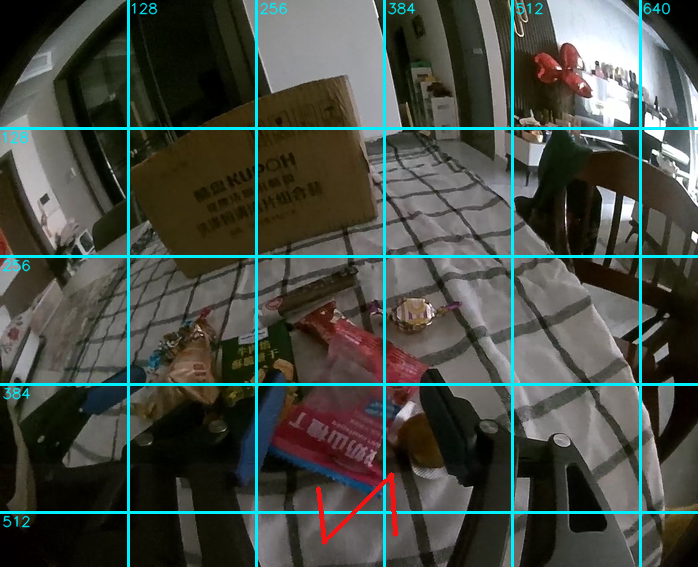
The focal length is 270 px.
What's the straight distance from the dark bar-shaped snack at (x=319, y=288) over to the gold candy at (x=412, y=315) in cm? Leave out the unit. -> 7.2
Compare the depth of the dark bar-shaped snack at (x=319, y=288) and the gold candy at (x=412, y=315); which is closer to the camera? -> gold candy
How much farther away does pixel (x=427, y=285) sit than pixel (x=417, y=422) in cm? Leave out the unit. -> 7.5
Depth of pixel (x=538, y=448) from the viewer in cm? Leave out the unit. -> 6.1
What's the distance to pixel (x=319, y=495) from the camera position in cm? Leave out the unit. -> 10.6
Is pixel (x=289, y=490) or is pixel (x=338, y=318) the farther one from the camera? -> pixel (x=338, y=318)
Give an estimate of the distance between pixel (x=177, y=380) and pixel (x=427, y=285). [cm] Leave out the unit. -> 17.5
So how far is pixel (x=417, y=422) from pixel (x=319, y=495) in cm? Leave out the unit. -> 6.1
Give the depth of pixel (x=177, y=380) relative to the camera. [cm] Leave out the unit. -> 12.5
